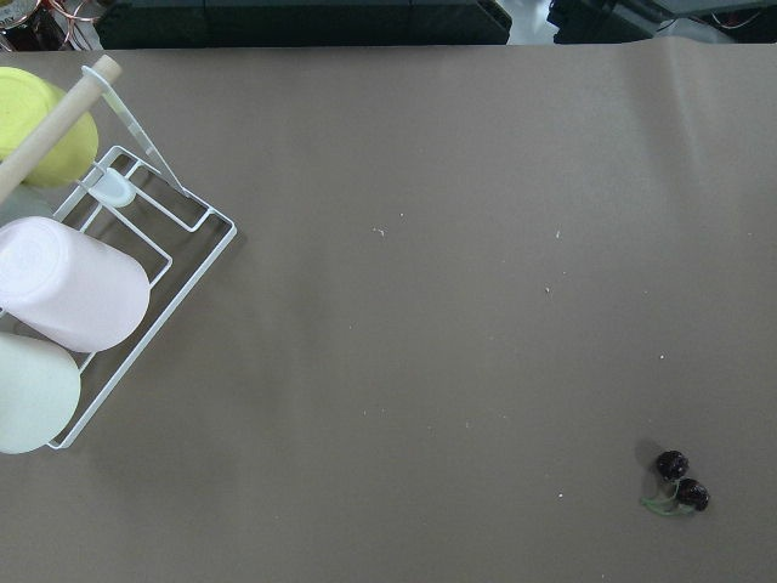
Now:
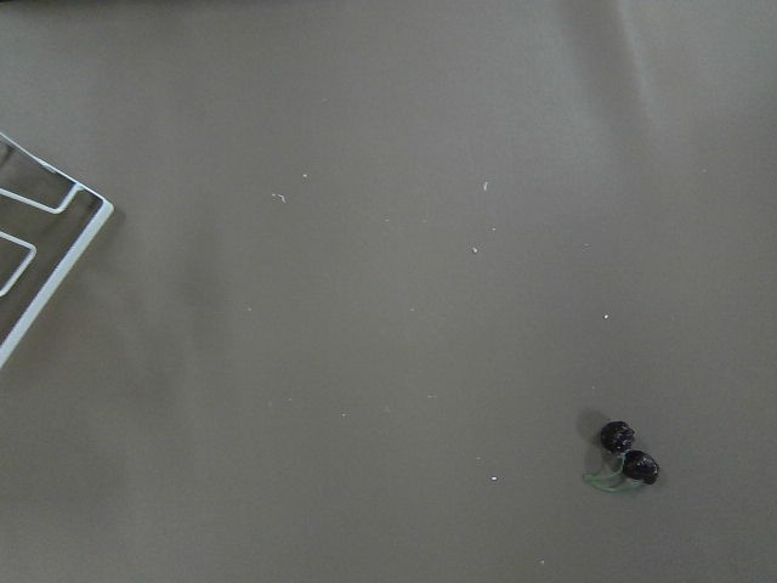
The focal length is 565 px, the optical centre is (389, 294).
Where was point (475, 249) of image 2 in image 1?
[548, 289]
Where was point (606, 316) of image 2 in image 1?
[662, 356]
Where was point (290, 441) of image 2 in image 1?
[380, 447]
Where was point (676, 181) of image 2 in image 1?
[726, 242]
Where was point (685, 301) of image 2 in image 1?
[733, 348]
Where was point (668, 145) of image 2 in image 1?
[719, 210]
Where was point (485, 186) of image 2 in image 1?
[557, 234]
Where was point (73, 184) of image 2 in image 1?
[206, 208]
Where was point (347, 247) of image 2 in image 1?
[437, 279]
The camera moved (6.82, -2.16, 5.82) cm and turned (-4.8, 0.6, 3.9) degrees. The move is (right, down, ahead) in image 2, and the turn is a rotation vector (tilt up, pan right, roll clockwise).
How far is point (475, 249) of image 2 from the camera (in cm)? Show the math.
Same point in image 1: (548, 289)
Lens distortion: small
Without the rotation = (548, 289) rotated by (4.8, -0.6, -3.9) degrees = (540, 231)
Disparity in x = 540 - 475 = 65 px
Pixels from centre = 540 - 389 = 151 px
Depth = (focal length * move right - pixels from centre * move ahead) / disparity = (565 * 6.82 - 151 * 5.82) / 65 = (3853.3 - 878.82) / 65 = 2974.48 / 65 = 45.8 cm
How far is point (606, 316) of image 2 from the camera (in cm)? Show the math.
Same point in image 1: (662, 356)
Lens distortion: small
Without the rotation = (662, 356) rotated by (4.8, -0.6, -3.9) degrees = (656, 290)
Disparity in x = 656 - 606 = 50 px
Pixels from centre = 656 - 389 = 267 px
Depth = (focal length * move right - pixels from centre * move ahead) / disparity = (565 * 6.82 - 267 * 5.82) / 50 = (3853.3 - 1553.94) / 50 = 2299.36 / 50 = 46.0 cm
